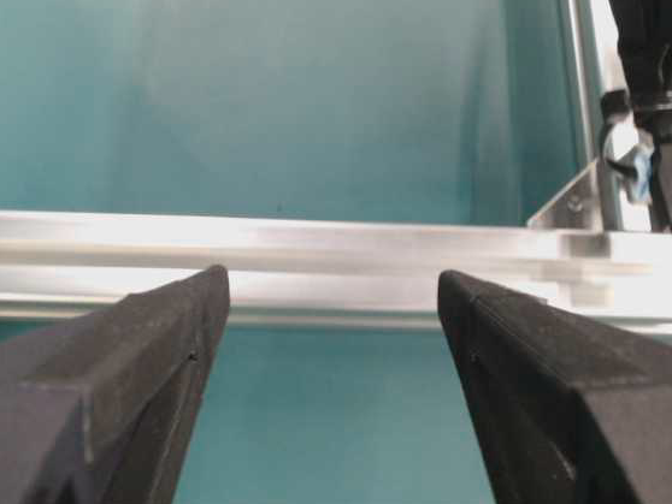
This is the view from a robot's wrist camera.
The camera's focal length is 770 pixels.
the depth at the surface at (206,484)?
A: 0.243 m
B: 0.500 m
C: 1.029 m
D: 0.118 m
A

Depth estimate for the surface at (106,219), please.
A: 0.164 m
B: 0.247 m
B

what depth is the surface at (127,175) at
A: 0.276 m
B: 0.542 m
A

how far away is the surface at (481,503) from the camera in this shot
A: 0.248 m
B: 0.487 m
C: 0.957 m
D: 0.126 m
A

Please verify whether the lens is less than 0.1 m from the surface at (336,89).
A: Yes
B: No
B

